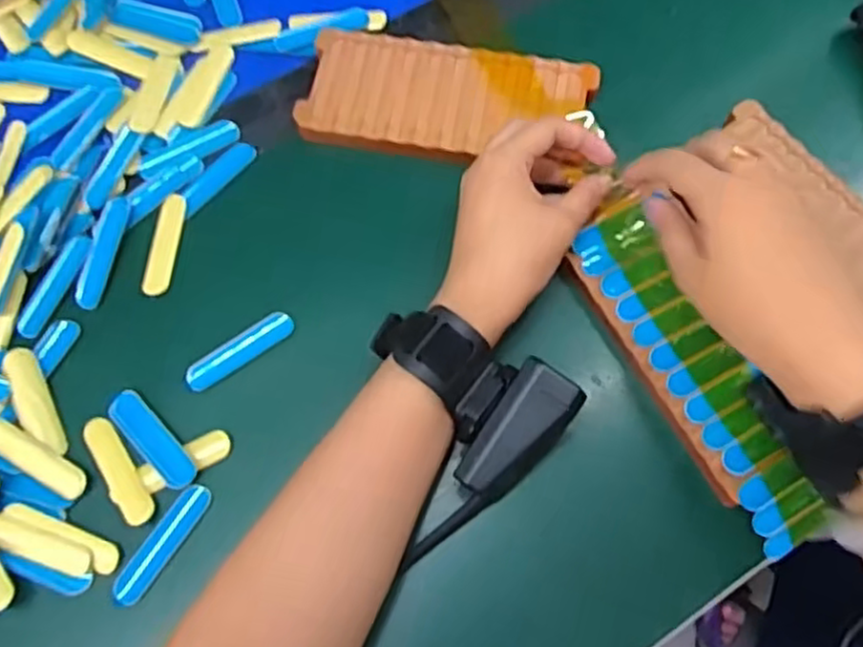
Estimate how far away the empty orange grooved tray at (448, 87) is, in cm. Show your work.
Opposite edges: (316, 54), (596, 93)
Real size: about 17.4 cm
Size in the image = sqrt((596 - 316)^2 + (93 - 54)^2) = 283 px
Focal length: about 710 px
Depth = focal length * real size / size in the image = 710 * 17.4 / 283 = 43.7 cm
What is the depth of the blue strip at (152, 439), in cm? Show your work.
Opposite edges: (115, 397), (189, 484)
Real size: about 5.9 cm
Size in the image = sqrt((189 - 115)^2 + (484 - 397)^2) = 114 px
Depth = focal length * real size / size in the image = 710 * 5.9 / 114 = 36.7 cm
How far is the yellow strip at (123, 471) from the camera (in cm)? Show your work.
Opposite edges: (88, 420), (147, 523)
Real size: about 6.0 cm
Size in the image = sqrt((147 - 88)^2 + (523 - 420)^2) = 119 px
Depth = focal length * real size / size in the image = 710 * 6.0 / 119 = 35.8 cm
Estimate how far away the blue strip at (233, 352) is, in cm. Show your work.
Opposite edges: (186, 385), (291, 318)
Real size: about 6.8 cm
Size in the image = sqrt((291 - 186)^2 + (385 - 318)^2) = 125 px
Depth = focal length * real size / size in the image = 710 * 6.8 / 125 = 38.6 cm
